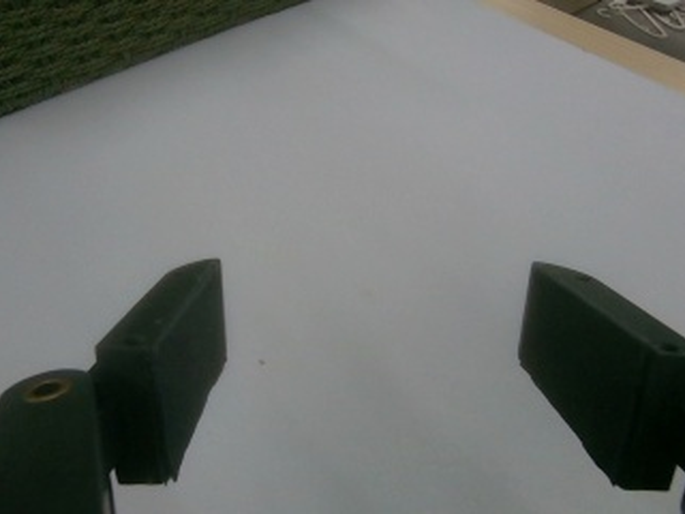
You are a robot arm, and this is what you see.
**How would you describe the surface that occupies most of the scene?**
It is a plain, pale white or greyish surface that is largely empty.

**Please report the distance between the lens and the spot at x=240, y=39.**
~15.0 inches

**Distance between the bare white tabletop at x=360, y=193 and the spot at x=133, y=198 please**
~5.2 inches

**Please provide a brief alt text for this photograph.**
Open gripper above an empty white surface

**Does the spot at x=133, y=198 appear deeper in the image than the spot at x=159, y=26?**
Nope

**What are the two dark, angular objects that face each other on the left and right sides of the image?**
Gripper jaws

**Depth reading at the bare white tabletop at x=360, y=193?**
~10.9 inches

